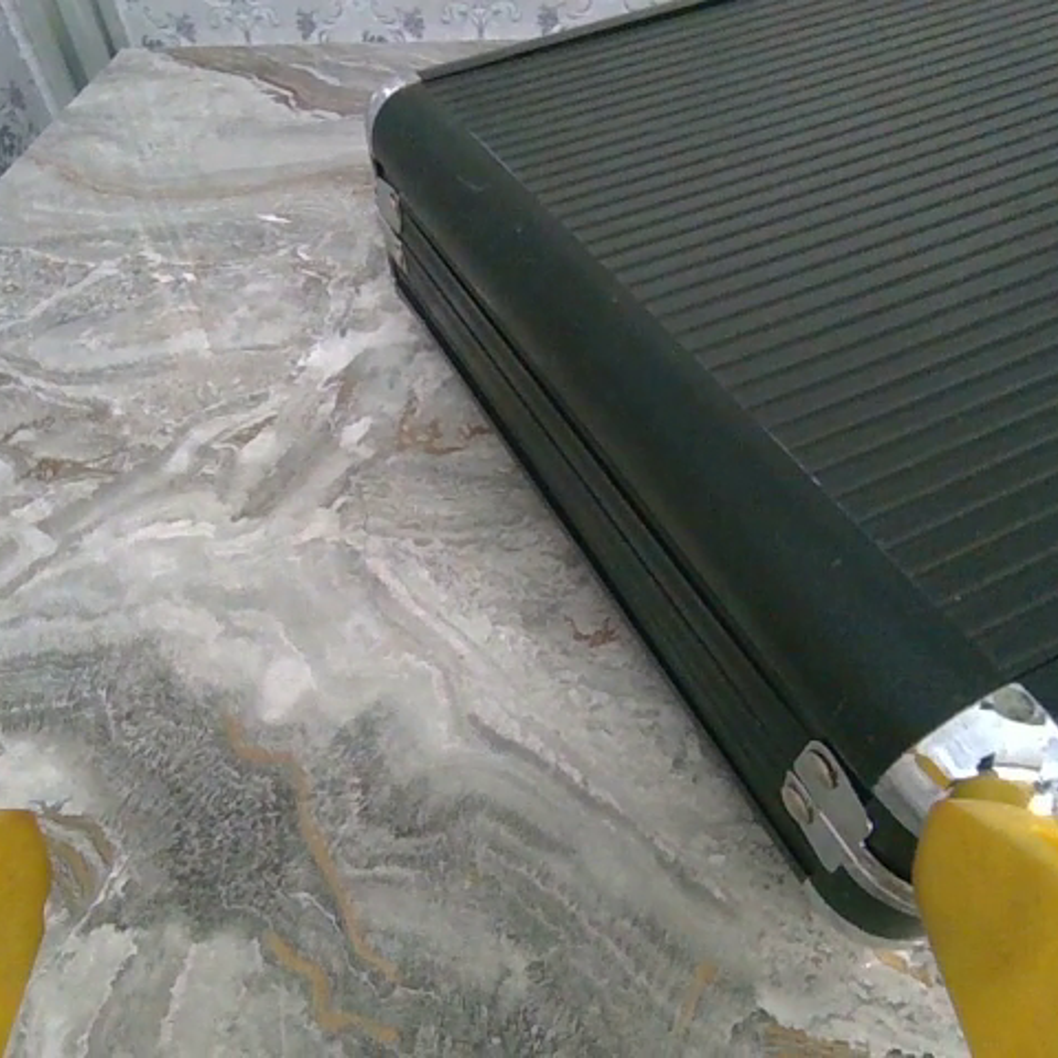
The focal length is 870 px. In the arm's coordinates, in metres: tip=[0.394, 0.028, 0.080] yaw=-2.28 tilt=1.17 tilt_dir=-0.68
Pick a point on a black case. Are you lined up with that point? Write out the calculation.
Black case: pixel (805, 331)
Spot straight below the gripper: (499, 1000)
Error right in the picture ≈ 0.054 m
Error up in the picture ≈ 0.082 m
Picture right, in the arm's axes = (cos(yaw), sin(yaw)) = (cos(-2.28), sin(-2.28)) = (-0.651, -0.759)
Picture up, in the arm's axes = (-sin(yaw), cos(yaw)) = (0.759, -0.651)
Move = error right · picture right + error up · picture up = 0.054 · (-0.651, -0.759) + 0.082 · (0.759, -0.651) = (0.027, -0.094) m
New position = tip + move = (0.394, 0.028) + (0.027, -0.094) = (0.421, -0.066) m
Distance to move = √(0.027² + (-0.094)²) = 0.098 m
Lined up (within 0.02 m)? 0.098 ≥ 0.02, so no
